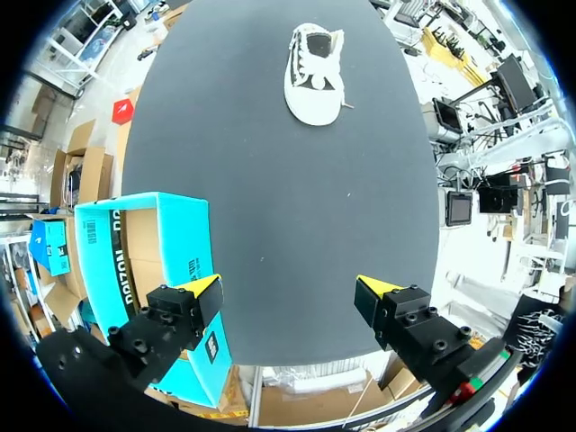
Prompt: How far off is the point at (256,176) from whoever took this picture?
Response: 0.308 m

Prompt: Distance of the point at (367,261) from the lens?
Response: 0.318 m

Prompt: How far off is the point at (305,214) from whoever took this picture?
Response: 0.312 m

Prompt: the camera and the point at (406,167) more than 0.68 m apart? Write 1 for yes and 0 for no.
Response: 0

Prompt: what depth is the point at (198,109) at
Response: 0.302 m

